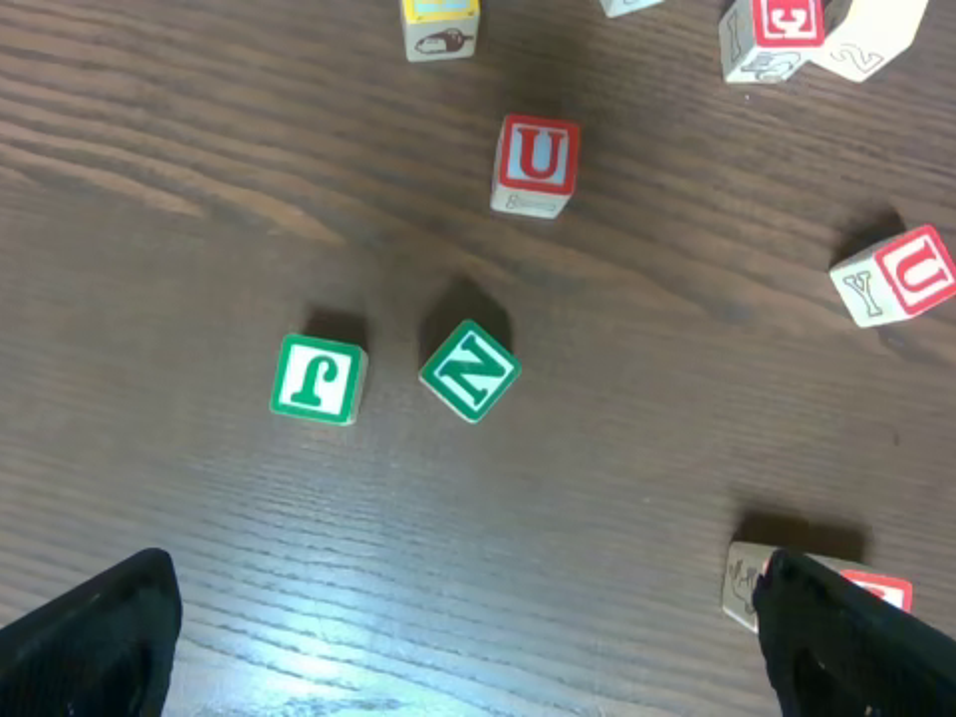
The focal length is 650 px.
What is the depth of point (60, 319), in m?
0.27
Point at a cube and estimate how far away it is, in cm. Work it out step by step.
Location: (323, 365)
Opposite edges: (276, 371), (358, 388)
Size in the image = sqrt((358 - 276)**2 + (388 - 371)**2) = 84 px
Physical size ~ 3.1 cm
Distance from the camera = focal length * physical size / size in the image = 650 * 3.1 / 84 = 24.0 cm
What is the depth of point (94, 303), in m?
0.27
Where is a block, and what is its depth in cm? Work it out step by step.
Location: (540, 142)
Opposite edges: (529, 214), (543, 119)
Size in the image = sqrt((543 - 529)**2 + (214 - 119)**2) = 96 px
Physical size ~ 3.7 cm
Distance from the camera = focal length * physical size / size in the image = 650 * 3.7 / 96 = 25.1 cm
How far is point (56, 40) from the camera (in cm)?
27.8
